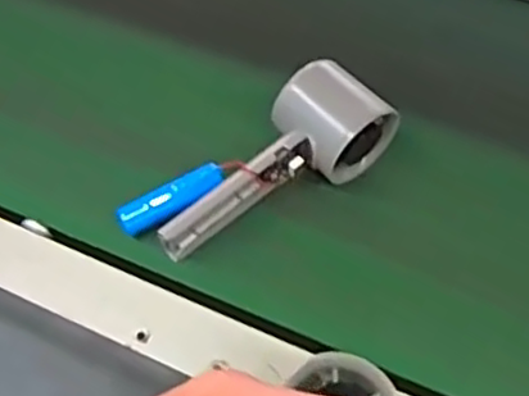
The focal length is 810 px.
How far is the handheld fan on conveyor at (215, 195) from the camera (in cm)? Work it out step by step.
Edges: (165, 254), (374, 91)
Physical span ≈ 16.4 cm
Span in pixels = √((374 - 165)² + (254 - 91)²) = 265 px
Distance = focal length · physical span / span in pixels = 810 · 16.4 / 265 = 50.1 cm
